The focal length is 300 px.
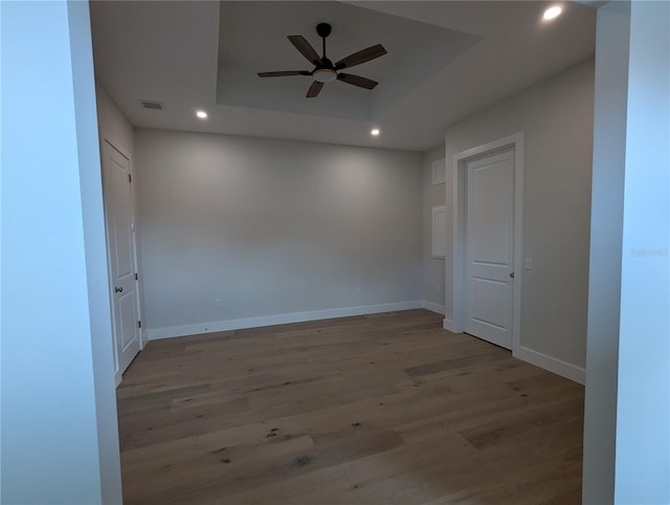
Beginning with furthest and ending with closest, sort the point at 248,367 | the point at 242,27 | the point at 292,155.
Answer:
the point at 292,155, the point at 248,367, the point at 242,27

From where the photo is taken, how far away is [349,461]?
1825mm

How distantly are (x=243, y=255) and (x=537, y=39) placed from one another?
3995mm

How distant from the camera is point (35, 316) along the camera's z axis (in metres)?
0.68

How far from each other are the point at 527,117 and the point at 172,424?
4273mm

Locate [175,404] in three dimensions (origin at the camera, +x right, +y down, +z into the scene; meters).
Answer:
(-1.33, 1.26, 2.49)

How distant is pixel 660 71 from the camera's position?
1.19 meters

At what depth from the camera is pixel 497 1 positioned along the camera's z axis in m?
1.93

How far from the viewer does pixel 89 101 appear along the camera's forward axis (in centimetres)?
77

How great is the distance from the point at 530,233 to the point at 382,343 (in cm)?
208

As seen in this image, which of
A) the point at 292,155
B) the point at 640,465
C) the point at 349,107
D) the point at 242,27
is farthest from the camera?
the point at 292,155

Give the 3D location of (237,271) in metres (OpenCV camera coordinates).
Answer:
(-1.45, 0.29, 4.44)

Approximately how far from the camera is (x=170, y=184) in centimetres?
408

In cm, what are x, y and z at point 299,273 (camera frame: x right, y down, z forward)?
(-56, 34, 475)

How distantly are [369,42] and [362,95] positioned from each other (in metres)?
0.96

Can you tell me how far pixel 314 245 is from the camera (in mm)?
4836

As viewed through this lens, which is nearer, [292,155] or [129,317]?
[129,317]

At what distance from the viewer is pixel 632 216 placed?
116 centimetres

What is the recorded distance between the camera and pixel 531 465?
1774mm

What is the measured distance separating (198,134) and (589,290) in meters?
4.52

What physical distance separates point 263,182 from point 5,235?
4.00m

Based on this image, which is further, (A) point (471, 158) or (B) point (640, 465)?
(A) point (471, 158)

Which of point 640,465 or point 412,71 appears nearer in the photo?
point 640,465
